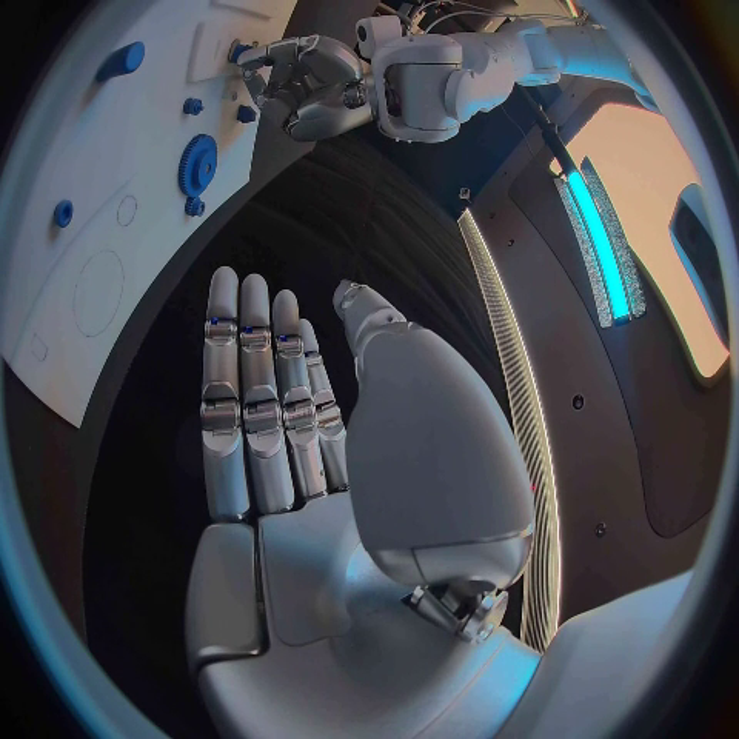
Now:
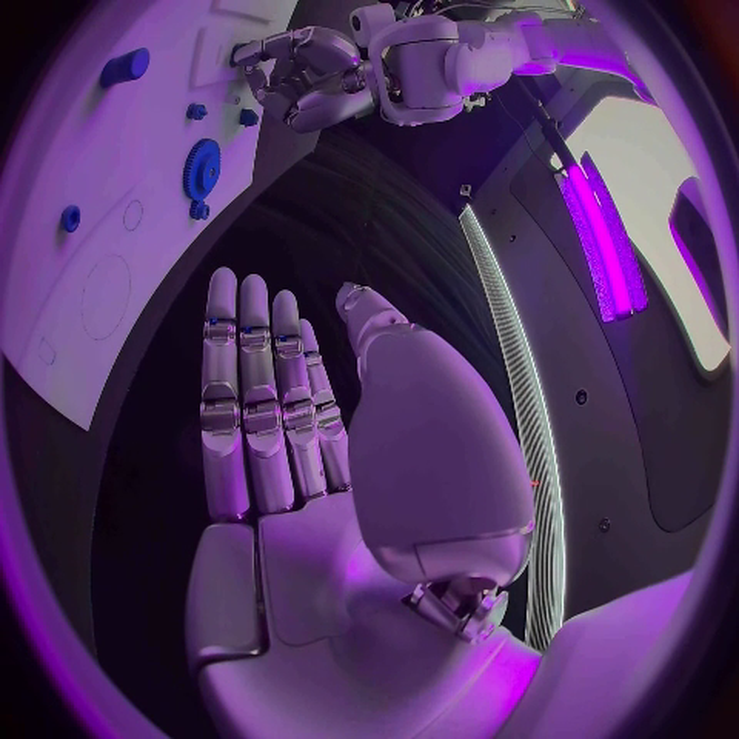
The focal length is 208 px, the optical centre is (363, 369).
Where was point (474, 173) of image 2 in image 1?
[474, 176]
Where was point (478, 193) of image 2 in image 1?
[477, 196]
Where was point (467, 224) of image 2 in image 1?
[465, 227]
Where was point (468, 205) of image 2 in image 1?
[467, 208]
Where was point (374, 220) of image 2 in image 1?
[373, 221]
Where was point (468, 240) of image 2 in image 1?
[467, 244]
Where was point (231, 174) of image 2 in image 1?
[228, 171]
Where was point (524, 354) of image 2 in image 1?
[521, 358]
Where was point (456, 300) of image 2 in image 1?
[453, 303]
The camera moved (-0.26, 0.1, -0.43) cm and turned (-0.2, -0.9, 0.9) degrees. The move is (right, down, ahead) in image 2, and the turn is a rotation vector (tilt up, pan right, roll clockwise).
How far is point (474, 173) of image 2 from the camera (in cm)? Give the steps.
Match in image 1: (474, 176)
Lens distortion: too large to triangulate
Estimated depth ≈ 212.3 cm
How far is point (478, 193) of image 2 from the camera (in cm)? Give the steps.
Match in image 1: (477, 196)
Lens distortion: too large to triangulate
Estimated depth ≈ 225.2 cm
